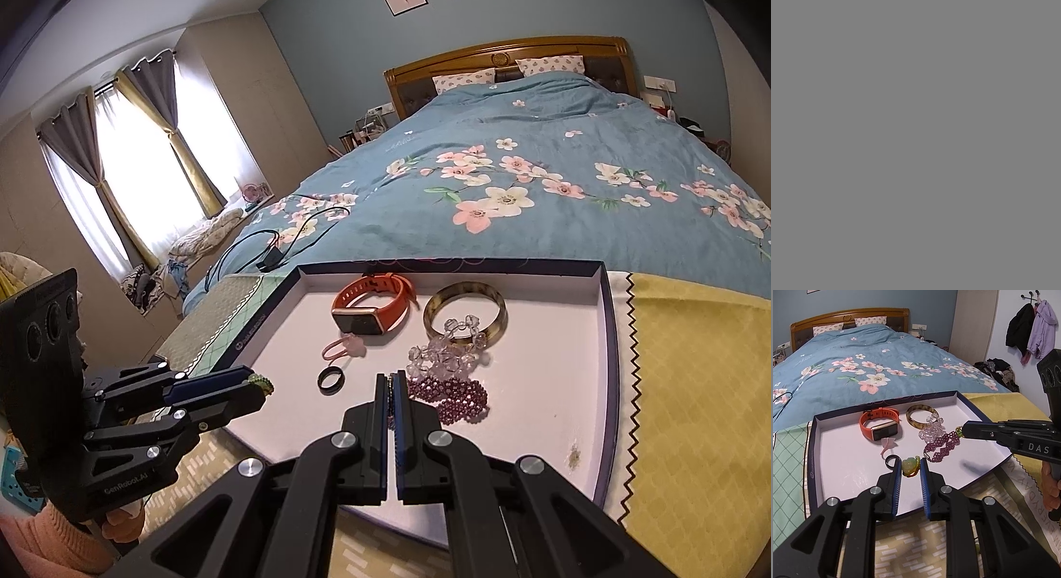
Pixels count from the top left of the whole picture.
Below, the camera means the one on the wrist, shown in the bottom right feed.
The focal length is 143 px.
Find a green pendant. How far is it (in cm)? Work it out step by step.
Position in the image: (908, 466)
Opposite edges: (911, 457), (911, 477)
Apparent size = 477 − 457 = 20 px
Actual size ≈ 1.8 cm
Depth = focal length × actual size / apparent size = 143 × 1.8 / 20 = 12.9 cm
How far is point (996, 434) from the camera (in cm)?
13.0
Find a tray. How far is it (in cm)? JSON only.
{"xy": [834, 452], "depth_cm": 19.5}
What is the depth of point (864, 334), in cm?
138.2
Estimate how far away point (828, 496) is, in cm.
14.4
